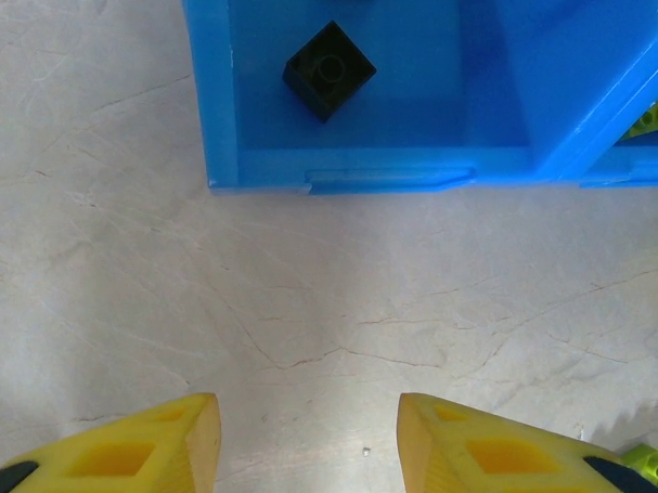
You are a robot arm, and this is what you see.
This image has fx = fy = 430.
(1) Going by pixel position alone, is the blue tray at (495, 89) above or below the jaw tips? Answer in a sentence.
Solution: The blue tray at (495, 89) appears above the jaw tips in the picture.
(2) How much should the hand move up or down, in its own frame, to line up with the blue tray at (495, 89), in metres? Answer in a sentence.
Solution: For the arm to point straight at the blue tray at (495, 89), its up/down shift in gripper coordinates is 0.054 m up.
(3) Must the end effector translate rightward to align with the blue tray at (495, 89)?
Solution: yes
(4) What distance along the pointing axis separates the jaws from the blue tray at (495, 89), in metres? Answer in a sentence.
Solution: The remaining forward travel before the fingers are even with the blue tray at (495, 89) is 0.163 m.
